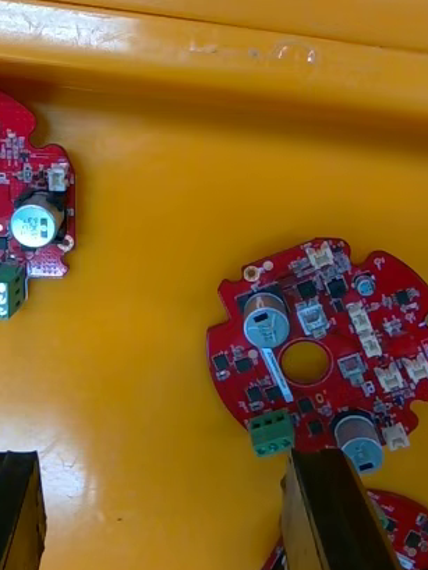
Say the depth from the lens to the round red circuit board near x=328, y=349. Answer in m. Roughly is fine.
0.22 meters.
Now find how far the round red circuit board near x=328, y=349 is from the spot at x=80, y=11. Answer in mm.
152 millimeters.
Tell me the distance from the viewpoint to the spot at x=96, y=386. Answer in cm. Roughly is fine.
23 centimeters.
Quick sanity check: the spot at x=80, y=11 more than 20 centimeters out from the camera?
No.
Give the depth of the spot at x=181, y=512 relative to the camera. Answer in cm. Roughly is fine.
25 centimeters.
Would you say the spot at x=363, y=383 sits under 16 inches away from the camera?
Yes.
